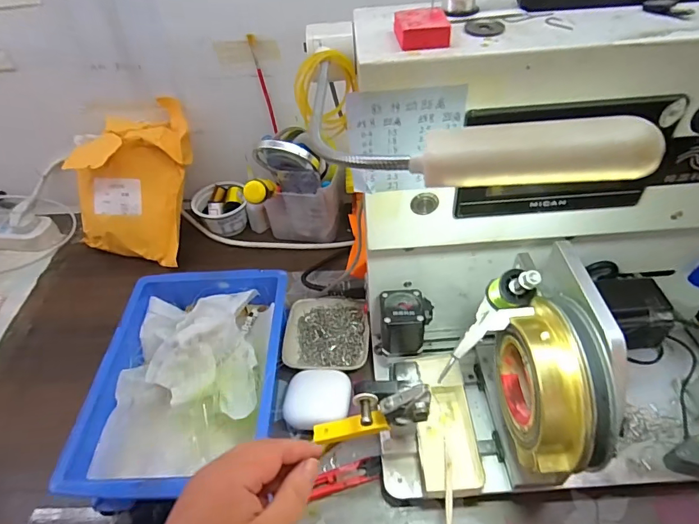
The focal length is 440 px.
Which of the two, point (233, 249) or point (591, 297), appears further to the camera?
point (233, 249)

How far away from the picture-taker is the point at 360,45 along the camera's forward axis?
10.82 inches

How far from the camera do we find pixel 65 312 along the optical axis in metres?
0.603

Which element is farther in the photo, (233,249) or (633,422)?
(233,249)

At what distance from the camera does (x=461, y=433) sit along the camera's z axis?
1.382 feet

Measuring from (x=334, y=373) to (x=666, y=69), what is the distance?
379mm

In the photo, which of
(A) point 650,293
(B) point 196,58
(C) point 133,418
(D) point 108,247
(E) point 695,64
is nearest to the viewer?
(E) point 695,64

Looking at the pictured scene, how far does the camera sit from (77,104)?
63.8 cm

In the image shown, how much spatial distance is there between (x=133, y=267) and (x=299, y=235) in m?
0.257

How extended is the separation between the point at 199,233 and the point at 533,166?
0.592m

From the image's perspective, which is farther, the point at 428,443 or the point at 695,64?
the point at 428,443

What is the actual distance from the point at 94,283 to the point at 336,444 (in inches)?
17.08

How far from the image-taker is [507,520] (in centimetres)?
39.0

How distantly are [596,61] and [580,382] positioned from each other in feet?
0.627

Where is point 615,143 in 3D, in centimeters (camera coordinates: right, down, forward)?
(9.3, -4.2, 15.5)

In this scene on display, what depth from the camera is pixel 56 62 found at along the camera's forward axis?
58.2 centimetres

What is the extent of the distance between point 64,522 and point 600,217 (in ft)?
1.793

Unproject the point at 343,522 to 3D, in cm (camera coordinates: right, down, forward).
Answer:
(-0.6, 23.6, 40.1)

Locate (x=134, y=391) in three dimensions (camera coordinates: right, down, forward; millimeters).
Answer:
(-221, 134, 457)

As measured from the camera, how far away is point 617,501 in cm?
39.9

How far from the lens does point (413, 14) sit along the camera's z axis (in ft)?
0.894

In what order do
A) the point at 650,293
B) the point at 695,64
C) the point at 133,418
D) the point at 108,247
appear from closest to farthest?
the point at 695,64, the point at 650,293, the point at 133,418, the point at 108,247

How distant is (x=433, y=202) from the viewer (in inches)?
12.99
